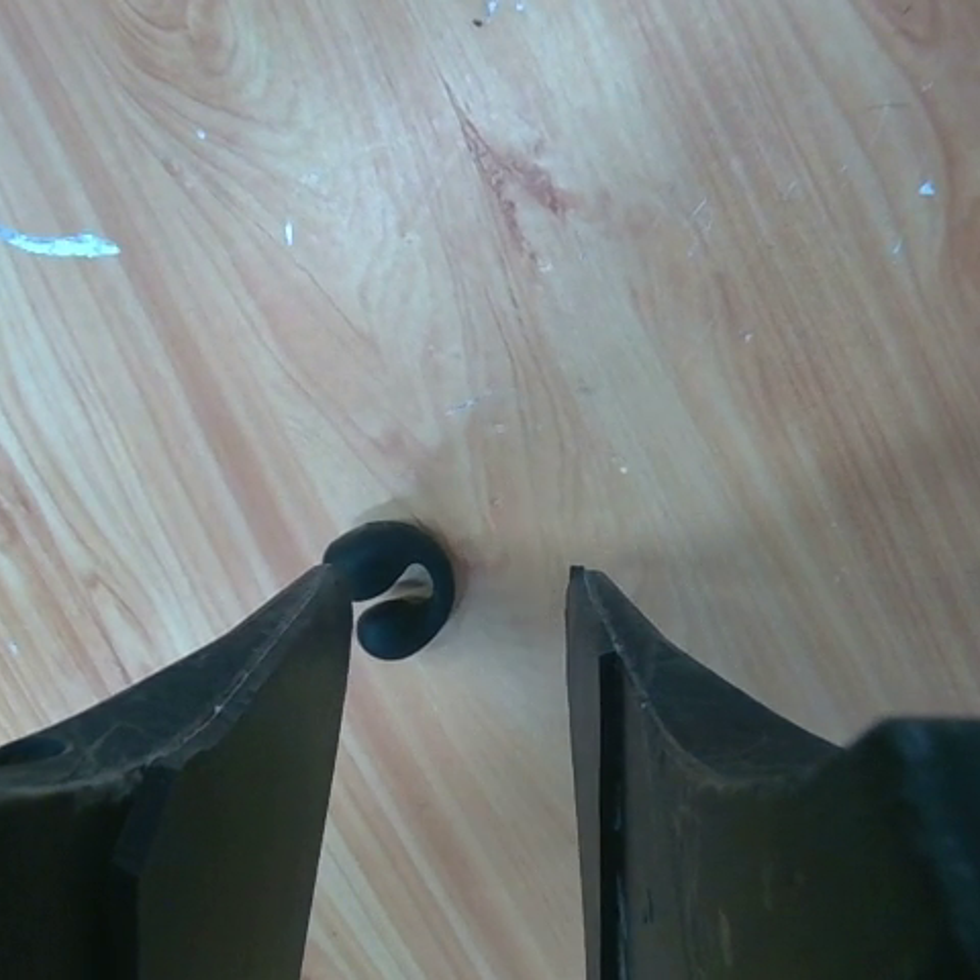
Is the gap between the fingertips and the black earbud at 378,550 smaller than 50 mm? (Y/N)
=> Y
